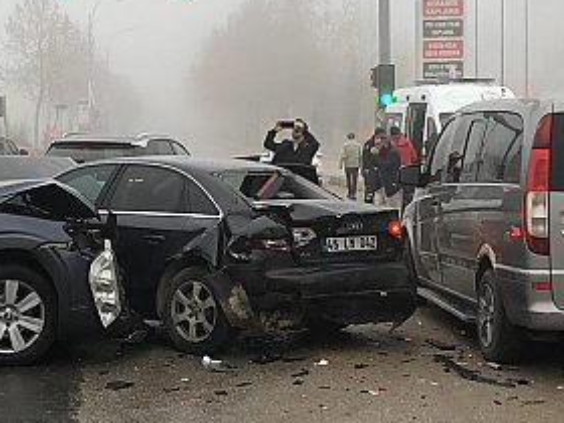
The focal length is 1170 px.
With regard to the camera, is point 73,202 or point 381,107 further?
point 381,107

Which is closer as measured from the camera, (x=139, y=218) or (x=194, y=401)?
(x=194, y=401)

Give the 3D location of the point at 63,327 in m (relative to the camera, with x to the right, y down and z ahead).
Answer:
(-1.51, 0.80, 7.98)

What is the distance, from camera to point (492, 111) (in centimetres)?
906

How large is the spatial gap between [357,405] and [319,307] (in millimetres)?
1429

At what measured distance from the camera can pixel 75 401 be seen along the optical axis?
23.1 ft

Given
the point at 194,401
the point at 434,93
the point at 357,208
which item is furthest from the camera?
the point at 434,93

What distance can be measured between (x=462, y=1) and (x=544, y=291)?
39724 mm

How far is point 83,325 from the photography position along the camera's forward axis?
26.2 feet

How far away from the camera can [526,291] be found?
7.71 metres

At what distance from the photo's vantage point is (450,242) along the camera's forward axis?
953 centimetres

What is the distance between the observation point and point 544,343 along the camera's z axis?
9033 millimetres

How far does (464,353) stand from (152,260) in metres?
2.42

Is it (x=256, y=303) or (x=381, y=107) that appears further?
(x=381, y=107)

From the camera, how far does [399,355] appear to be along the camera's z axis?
8779mm

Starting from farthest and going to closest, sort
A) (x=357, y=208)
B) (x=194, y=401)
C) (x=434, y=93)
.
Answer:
(x=434, y=93) → (x=357, y=208) → (x=194, y=401)

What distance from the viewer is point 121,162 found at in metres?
9.44

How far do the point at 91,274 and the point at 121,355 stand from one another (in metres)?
0.82

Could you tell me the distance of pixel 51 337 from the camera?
8.02 m

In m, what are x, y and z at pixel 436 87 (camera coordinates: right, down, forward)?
(3.13, -2.55, 24.46)

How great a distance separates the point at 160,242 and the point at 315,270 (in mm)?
1223

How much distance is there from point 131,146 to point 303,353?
9866 mm

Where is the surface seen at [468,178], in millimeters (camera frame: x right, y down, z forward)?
(1418, -256, 9186)
